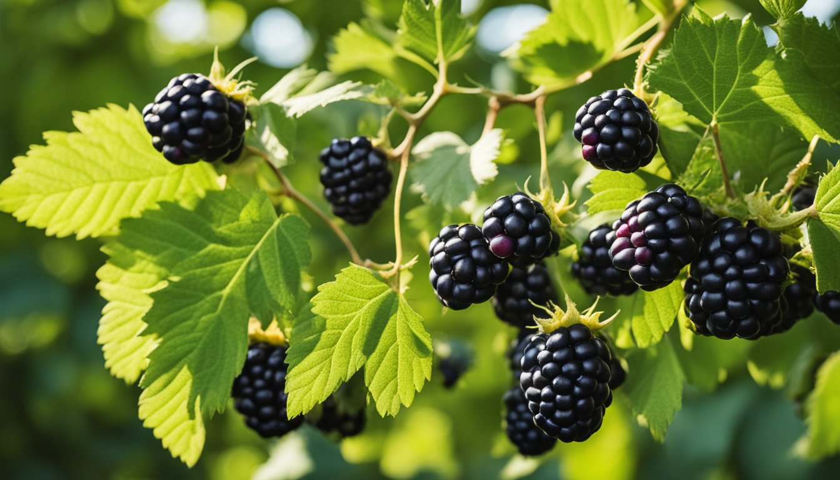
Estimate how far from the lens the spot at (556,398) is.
235 mm

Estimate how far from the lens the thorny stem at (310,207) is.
281 mm

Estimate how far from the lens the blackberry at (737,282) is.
221 mm

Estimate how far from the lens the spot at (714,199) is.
240 mm

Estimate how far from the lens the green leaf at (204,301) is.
262 mm

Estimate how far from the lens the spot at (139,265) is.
268 mm

